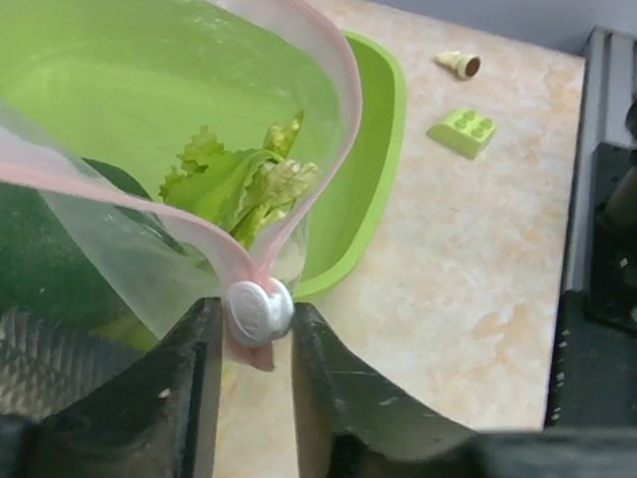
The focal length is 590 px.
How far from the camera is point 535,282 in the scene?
44.1 cm

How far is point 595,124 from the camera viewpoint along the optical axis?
0.57m

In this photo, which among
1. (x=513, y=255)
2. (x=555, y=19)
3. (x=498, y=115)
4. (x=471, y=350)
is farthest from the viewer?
(x=555, y=19)

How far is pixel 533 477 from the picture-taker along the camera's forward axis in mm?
34

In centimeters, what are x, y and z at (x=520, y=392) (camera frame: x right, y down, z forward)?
(12.5, 9.7, 38.2)

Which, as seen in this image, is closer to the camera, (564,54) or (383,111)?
(383,111)

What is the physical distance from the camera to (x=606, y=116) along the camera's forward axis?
0.58m

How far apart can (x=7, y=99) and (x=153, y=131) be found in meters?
0.14

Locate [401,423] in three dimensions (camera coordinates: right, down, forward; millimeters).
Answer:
(11, 25, 80)

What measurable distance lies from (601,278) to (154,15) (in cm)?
41.4

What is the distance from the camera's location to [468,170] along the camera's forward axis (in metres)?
0.51

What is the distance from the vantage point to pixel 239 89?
1.744 feet

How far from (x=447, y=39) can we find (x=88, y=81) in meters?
0.38

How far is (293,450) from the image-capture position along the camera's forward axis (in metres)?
0.33

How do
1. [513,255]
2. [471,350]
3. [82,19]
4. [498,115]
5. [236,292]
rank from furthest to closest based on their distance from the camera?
[498,115] → [82,19] → [513,255] → [471,350] → [236,292]

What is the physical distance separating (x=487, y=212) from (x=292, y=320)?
0.37 m

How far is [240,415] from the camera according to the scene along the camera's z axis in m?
0.34

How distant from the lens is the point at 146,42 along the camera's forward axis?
51.5cm

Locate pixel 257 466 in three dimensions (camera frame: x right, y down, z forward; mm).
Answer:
(-35, 128, 324)

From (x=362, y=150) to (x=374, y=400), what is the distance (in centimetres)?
38.9

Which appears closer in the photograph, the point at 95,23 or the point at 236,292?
the point at 236,292

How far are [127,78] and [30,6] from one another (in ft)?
0.33

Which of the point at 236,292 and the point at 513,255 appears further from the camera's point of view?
the point at 513,255
